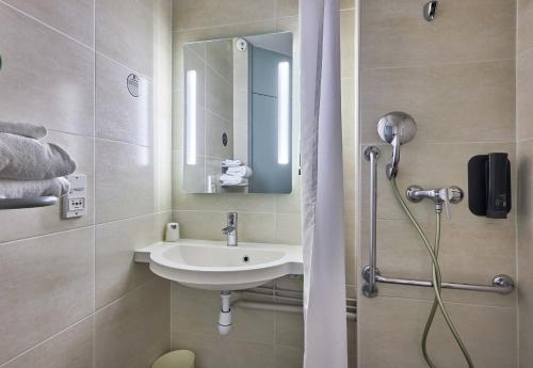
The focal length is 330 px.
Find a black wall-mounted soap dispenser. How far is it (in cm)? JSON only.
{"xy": [489, 185], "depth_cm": 101.1}
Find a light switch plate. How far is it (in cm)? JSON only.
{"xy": [76, 197], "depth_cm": 111.2}
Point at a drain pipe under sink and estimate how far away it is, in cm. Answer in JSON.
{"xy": [225, 314], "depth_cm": 142.5}
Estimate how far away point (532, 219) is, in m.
1.013
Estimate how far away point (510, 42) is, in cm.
108.6
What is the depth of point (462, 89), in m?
1.114
